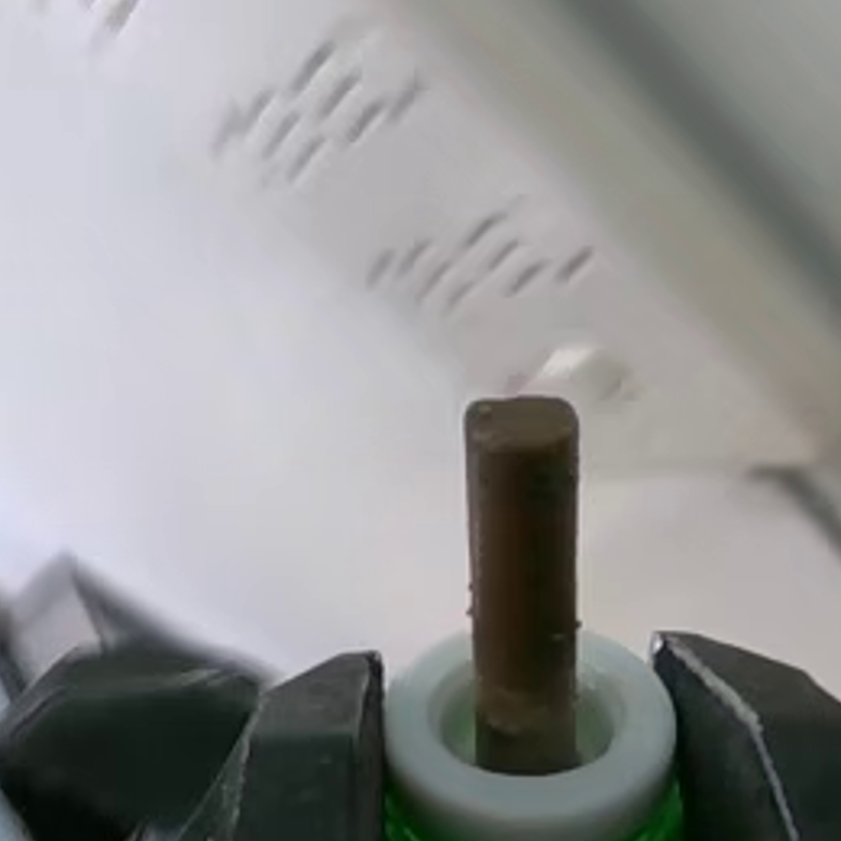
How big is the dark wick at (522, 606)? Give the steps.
Physical span ≈ 2.7 cm
Edge pixels: (522, 396), (522, 774)
Span in the image = 774 - 396 = 378 px
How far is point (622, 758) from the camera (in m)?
0.087
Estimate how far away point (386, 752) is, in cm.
8.8
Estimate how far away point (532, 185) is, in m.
0.198
